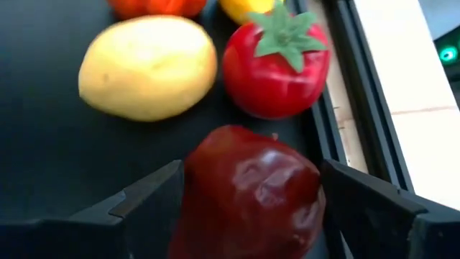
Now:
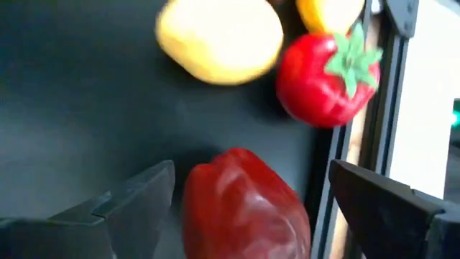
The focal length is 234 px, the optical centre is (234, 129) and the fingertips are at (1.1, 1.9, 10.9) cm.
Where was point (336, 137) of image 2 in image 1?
[319, 119]
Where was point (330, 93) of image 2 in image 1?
[279, 76]
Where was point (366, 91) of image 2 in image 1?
[319, 58]
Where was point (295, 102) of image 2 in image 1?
[251, 102]
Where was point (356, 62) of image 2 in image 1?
[291, 33]
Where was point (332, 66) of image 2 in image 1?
[265, 48]
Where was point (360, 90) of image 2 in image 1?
[311, 60]
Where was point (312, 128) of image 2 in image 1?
[290, 121]
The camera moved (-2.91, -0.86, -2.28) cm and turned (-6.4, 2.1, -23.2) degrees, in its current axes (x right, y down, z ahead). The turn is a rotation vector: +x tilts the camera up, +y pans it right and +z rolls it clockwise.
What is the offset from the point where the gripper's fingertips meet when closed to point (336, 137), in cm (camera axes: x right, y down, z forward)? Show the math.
Match in image 1: (319, 119)
Lens distortion: small
Without the rotation = (319, 119) rotated by (6.4, -2.1, 23.2) degrees = (312, 126)
Shift in x = 312 - 336 = -24 px
Pixels from centre = 312 - 234 = 78 px
Depth = (focal length · move right - pixels from centre · move ahead) / shift = (234 · (-2.91) - 78 · (-2.28)) / (-24) = (-680.94 - (-177.84)) / (-24) = -503.1 / (-24) = 21.0 cm
Right of the camera ≈ 9.3 cm
Down from the camera ≈ 0.6 cm
From the fingertips = (right, down, depth) - fingertips = (9.3, 0.6, 21.0) - (1.1, 1.9, 10.9) = (8.2, -1.3, 10.1) cm
Between the fingers? no
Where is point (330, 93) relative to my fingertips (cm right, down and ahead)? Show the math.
Match in image 1: (279, 76)
Lens distortion: small
Without the rotation = (279, 76) rotated by (6.4, -2.1, 23.2) degrees = (294, 70)
Shift in x = 294 - 330 = -36 px
Pixels from centre = 294 - 234 = 60 px
Depth = (focal length · move right - pixels from centre · move ahead) / shift = (234 · (-2.91) - 60 · (-2.28)) / (-36) = (-680.94 - (-136.8)) / (-36) = -544.14 / (-36) = 15.1 cm
Right of the camera = (x - centre x) · depth / focal length = (330 - 234) · 15.1 / 234 = 6.2 cm
Down from the camera = (y - centre y) · depth / focal length = (93 - 129) · 15.1 / 234 = -2.3 cm
From the fingertips = (right, down, depth) - fingertips = (6.2, -2.3, 15.1) - (1.1, 1.9, 10.9) = (5.1, -4.2, 4.2) cm
Between the fingers? no
